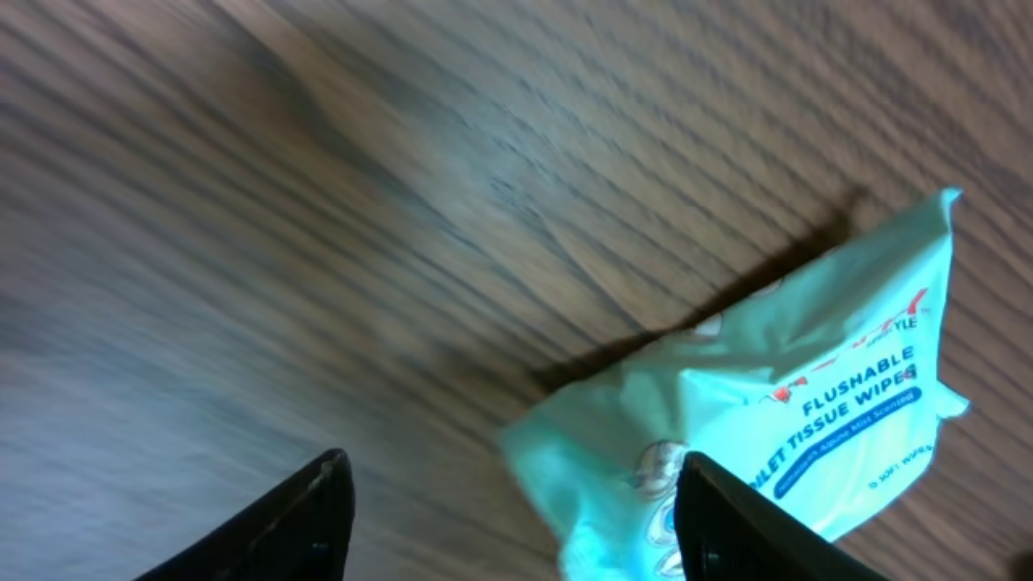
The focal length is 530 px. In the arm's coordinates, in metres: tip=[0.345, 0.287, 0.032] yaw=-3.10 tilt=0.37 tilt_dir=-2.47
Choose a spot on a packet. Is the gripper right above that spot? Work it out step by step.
Packet: at (794, 389)
Spot straight below the gripper: (467, 398)
Offset right in the picture ≈ 0.073 m
Offset up in the picture ≈ 0.005 m
Picture right, in the arm's axes = (cos(yaw), sin(yaw)) = (cos(-3.10), sin(-3.10)) = (-0.999, -0.042)
Picture up, in the arm's axes = (-sin(yaw), cos(yaw)) = (0.042, -0.999)
Move = offset right * picture right + offset up * picture up = 0.073 * (-0.999, -0.042) + 0.005 * (0.042, -0.999) = (-0.073, -0.008) m
Goal = tip + move = (0.345, 0.287) + (-0.073, -0.008) = (0.272, 0.279) m
Length of the move = sqrt((-0.073)^2 + (-0.008)^2) = 0.073 m
Lined up (within 0.02 m)? 0.073 >= 0.02, so no
